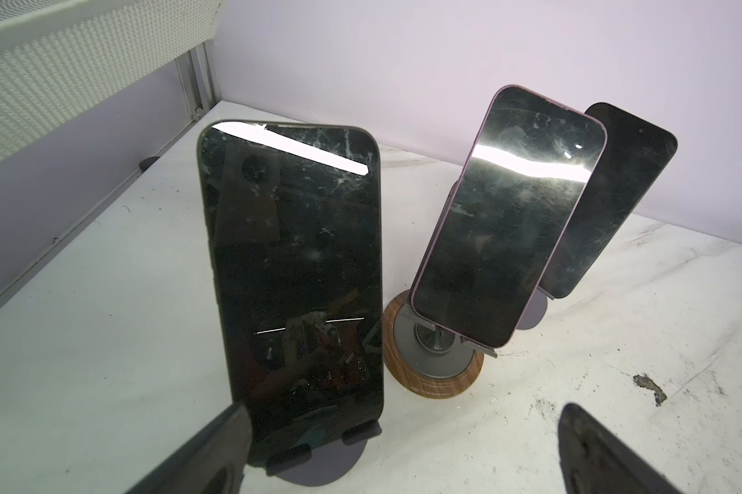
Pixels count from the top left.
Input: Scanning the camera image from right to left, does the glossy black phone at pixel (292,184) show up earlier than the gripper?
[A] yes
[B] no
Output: B
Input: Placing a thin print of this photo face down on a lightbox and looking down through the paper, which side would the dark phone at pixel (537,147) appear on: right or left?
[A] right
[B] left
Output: B
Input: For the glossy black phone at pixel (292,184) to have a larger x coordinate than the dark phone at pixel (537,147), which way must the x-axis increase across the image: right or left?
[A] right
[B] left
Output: B
